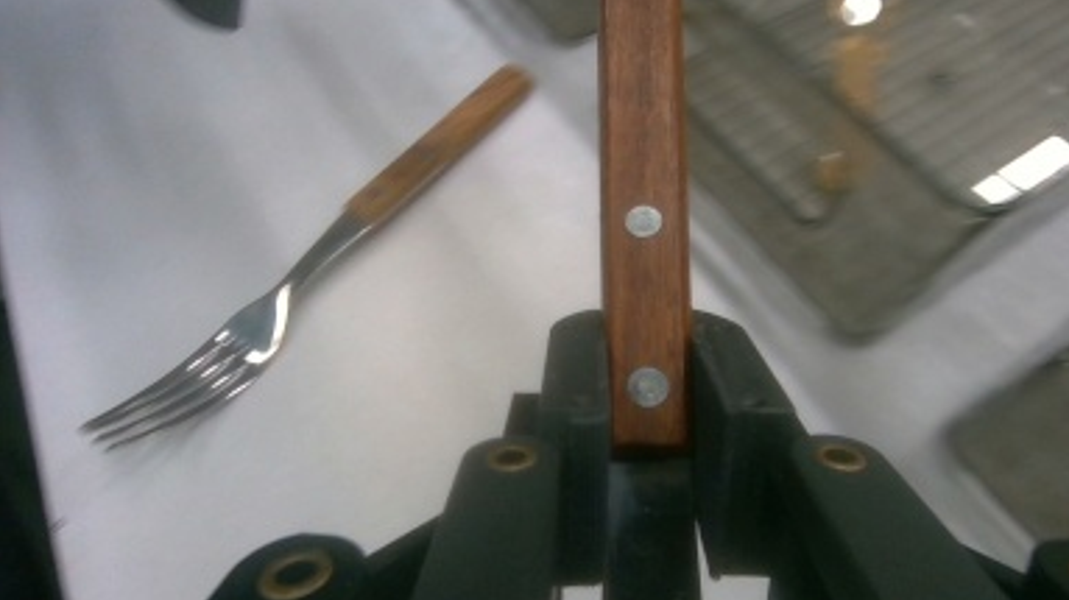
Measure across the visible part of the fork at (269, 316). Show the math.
Actual size ≈ 19.5 cm
Endpoints: (119, 446), (521, 100)
Apparent size = √((521 - 119)² + (446 - 100)²) = 530 px
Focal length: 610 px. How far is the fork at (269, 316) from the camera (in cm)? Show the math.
Depth = focal length · actual size / apparent size = 610 · 19.5 / 530 = 22.4 cm
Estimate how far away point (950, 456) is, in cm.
19.2
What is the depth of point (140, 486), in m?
0.186
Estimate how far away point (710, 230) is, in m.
0.232
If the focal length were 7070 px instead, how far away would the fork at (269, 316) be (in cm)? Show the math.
Depth = focal length · actual size / apparent size = 7070 · 19.5 / 530 = 260.1 cm
